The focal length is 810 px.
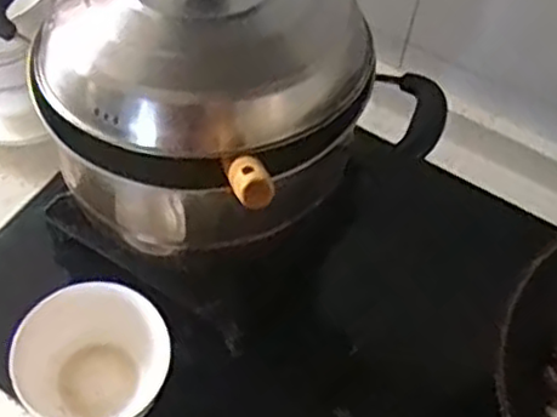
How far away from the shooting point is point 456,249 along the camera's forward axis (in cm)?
87.3

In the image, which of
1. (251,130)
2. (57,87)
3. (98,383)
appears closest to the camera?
(251,130)

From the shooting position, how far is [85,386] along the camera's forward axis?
2.328 ft

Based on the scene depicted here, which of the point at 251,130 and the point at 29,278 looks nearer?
the point at 251,130

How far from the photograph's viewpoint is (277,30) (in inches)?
21.73

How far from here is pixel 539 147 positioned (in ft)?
2.853

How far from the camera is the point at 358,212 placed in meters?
0.846

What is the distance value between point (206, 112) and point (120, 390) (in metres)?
0.302

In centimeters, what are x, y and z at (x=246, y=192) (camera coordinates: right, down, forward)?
(-1.9, -1.0, 47.6)

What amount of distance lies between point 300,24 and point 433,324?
436mm

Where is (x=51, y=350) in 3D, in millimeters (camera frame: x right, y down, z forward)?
(-198, 124, 691)

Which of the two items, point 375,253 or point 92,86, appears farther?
point 375,253

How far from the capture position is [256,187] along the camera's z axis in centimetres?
47.4

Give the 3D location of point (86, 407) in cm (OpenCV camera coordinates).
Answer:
(-17.2, 17.9, 71.4)

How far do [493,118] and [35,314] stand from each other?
1.685ft

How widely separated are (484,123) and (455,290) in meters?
0.182

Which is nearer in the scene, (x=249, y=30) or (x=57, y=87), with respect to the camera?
(x=249, y=30)

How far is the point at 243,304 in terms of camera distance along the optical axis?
82.8 centimetres

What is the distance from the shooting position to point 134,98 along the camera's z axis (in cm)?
55.8

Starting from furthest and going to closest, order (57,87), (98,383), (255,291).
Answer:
(255,291), (98,383), (57,87)

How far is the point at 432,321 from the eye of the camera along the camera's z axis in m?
0.880

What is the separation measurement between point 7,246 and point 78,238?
0.089 m

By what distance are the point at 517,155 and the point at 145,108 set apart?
1.530 ft
